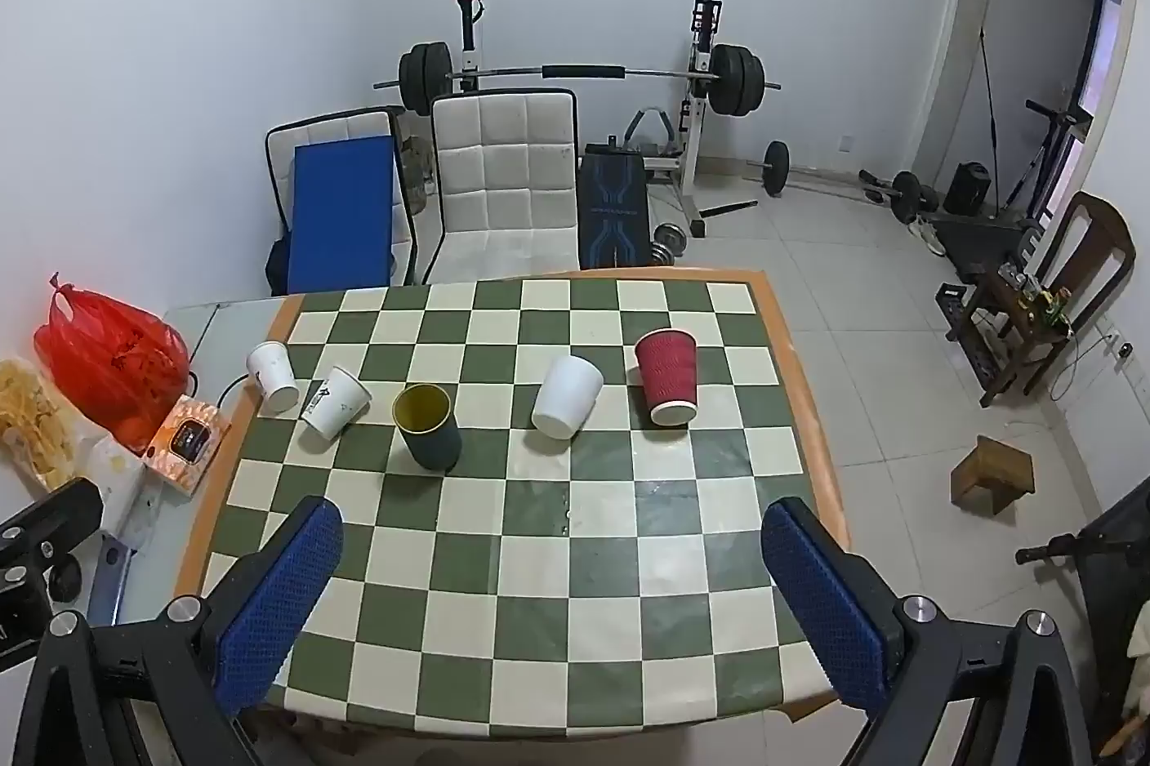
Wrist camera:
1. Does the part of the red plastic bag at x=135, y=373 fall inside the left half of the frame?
Yes.
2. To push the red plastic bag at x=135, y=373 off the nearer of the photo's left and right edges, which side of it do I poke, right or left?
Right.
